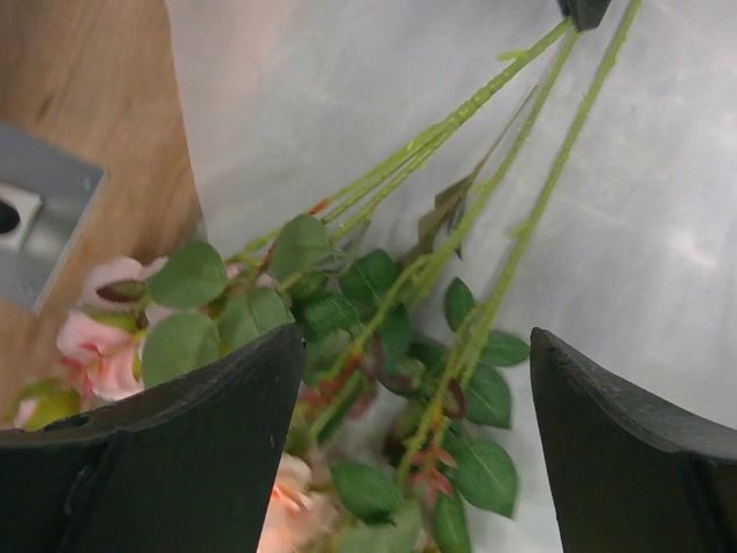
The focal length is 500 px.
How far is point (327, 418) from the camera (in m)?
0.248
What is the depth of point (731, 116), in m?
0.293
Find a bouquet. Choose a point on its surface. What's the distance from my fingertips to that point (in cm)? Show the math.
Where the fingertips would meet: pixel (414, 338), depth: about 14.9 cm
Bouquet: pixel (373, 513), depth: about 23.9 cm
Forward = object depth - fingertip depth = 23.9 - 14.9 = 9.0 cm
Right of the fingertips: about -2.4 cm
Down from the fingertips: about 9.5 cm
Straight-line distance = sqrt(forward^2 + right^2 + down^2) = sqrt(9.0^2 + (-2.4)^2 + 9.5^2) = 13.3 cm
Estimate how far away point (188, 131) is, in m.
0.316
